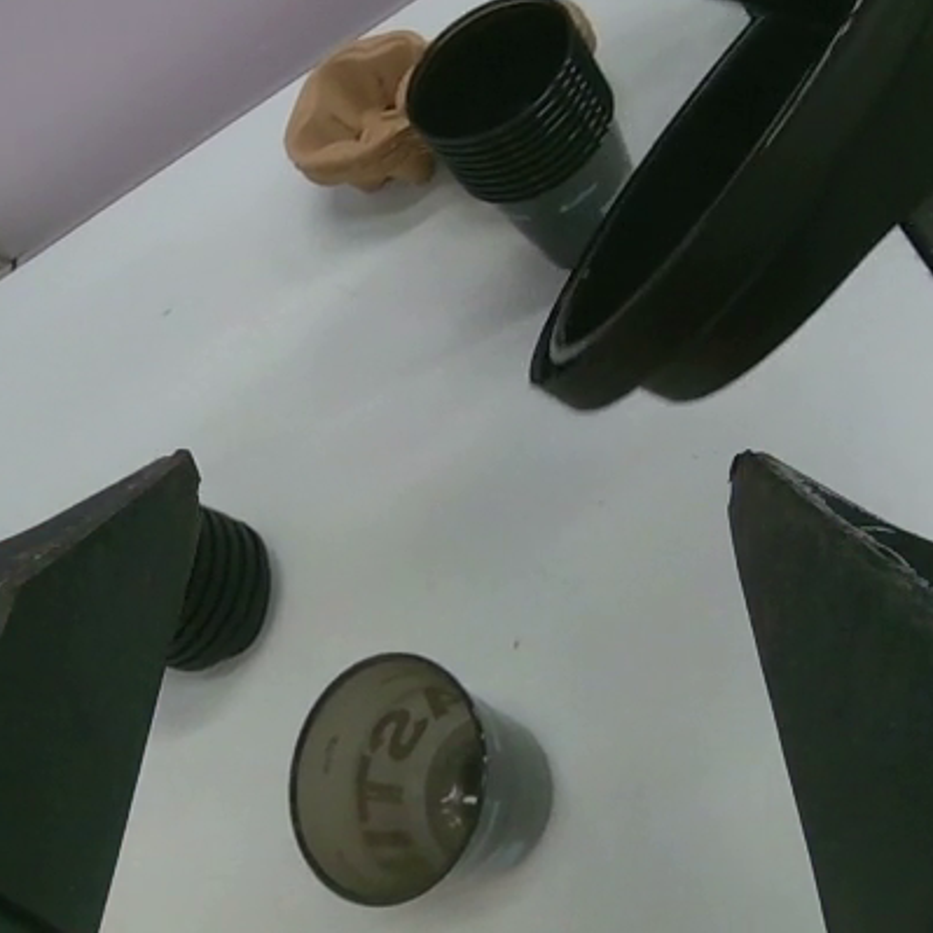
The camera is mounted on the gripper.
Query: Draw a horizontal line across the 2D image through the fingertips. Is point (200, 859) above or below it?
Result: In the 2D image, point (200, 859) is below the fingertips.
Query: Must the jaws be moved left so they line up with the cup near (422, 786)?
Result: yes
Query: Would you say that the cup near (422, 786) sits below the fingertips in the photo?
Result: Yes.
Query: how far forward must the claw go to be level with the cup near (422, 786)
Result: The cup near (422, 786) is 0.038 m ahead.
